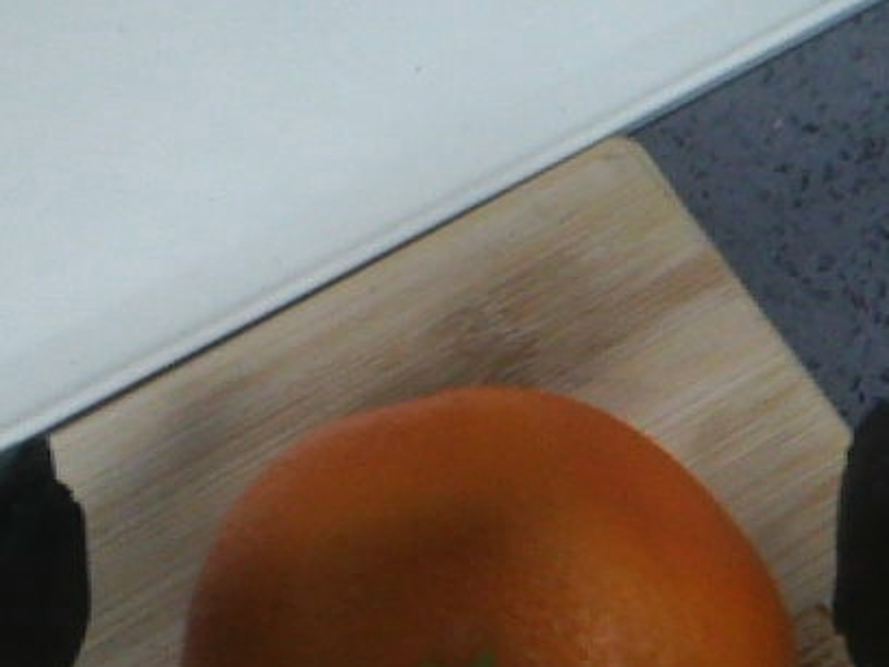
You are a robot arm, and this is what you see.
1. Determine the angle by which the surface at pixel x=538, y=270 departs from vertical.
84 deg.
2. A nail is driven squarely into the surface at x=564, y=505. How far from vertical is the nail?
28 deg.
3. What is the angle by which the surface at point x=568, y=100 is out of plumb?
65 deg.
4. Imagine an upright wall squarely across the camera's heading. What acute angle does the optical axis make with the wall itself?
19 deg.
